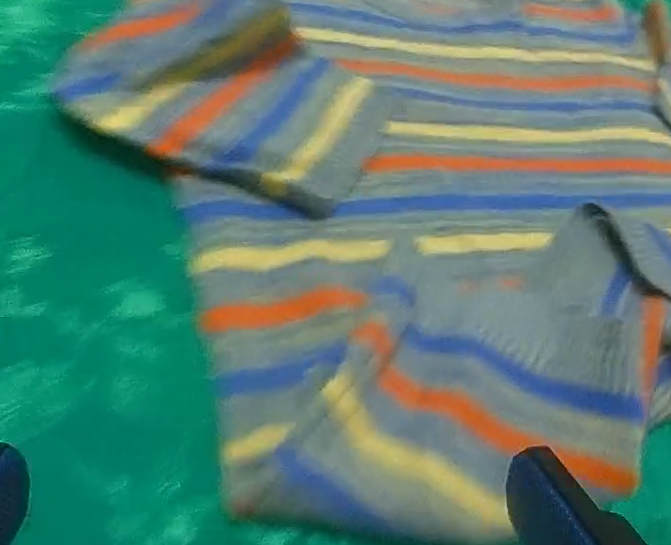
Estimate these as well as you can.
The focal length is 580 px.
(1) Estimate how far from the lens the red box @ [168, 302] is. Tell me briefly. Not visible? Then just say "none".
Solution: none
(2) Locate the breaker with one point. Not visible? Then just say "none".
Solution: none
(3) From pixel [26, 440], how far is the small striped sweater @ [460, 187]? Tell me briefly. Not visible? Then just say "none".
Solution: The Euclidean distance from pixel [26, 440] to the small striped sweater @ [460, 187] measures 23.3 cm.
